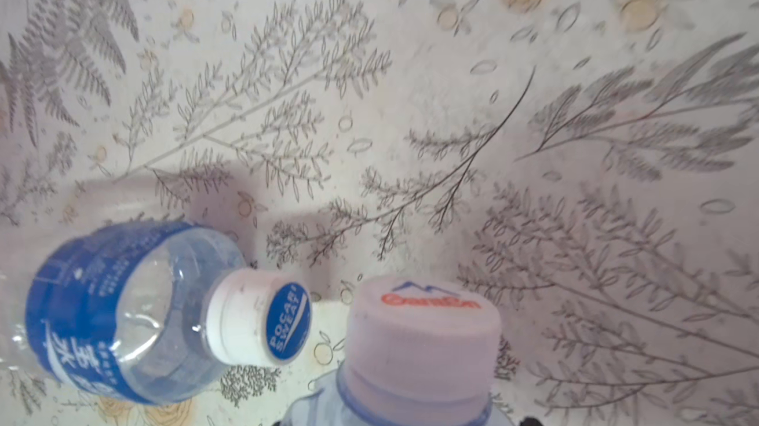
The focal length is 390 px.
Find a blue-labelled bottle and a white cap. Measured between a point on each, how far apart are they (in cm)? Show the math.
Blue-labelled bottle: at (134, 308), depth ≈ 12.4 cm
White cap: at (258, 308), depth ≈ 12.4 cm
Offset in the image plane ≈ 3.9 cm
Depth offset = 12.4 − 12.4 = 0.0 cm
Straight-line distance = √(offset in the image plane² + depth offset²) = √(3.9² + 0.0²) = 3.9 cm
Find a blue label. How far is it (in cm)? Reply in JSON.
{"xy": [80, 279], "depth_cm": 12.8}
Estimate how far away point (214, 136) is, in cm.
19.0
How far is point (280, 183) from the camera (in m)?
0.176
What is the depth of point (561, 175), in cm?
13.4
